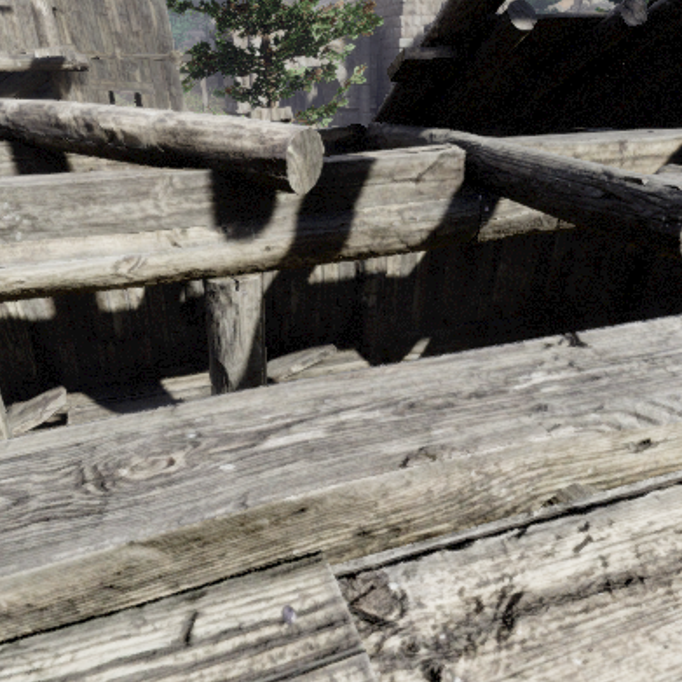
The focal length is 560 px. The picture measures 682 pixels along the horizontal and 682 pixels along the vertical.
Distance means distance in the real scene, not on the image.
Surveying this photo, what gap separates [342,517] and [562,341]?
2.62 ft

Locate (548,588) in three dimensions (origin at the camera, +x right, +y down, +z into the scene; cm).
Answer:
(33, 40, 87)

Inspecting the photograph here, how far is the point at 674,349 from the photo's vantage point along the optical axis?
1.39 m

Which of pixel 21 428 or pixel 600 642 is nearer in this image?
pixel 600 642

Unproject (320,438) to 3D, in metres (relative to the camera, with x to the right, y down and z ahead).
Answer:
(-0.04, 0.19, 1.04)

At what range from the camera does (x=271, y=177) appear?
4.18 meters

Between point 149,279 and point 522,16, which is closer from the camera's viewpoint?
point 149,279

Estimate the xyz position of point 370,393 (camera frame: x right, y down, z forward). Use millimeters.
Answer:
(62, 120, 1203)

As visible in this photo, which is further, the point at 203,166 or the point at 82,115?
the point at 82,115

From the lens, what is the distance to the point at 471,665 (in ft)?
2.42

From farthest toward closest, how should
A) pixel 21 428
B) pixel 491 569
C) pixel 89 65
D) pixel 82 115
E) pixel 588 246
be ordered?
pixel 89 65 > pixel 588 246 > pixel 21 428 > pixel 82 115 > pixel 491 569

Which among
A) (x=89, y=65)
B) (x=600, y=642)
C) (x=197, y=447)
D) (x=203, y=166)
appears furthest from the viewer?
(x=89, y=65)

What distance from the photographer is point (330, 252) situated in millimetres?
5074

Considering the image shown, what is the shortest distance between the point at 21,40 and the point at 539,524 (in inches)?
511

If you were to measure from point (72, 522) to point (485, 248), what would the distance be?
28.0 feet

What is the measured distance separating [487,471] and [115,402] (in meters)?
6.92

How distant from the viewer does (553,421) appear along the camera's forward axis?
1.11 m

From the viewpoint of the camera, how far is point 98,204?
4.27 meters

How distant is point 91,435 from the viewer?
1.05m

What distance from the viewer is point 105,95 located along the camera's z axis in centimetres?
1352

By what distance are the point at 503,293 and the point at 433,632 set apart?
8970 millimetres

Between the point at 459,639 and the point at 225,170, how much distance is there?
416 cm

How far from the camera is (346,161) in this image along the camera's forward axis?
15.9ft
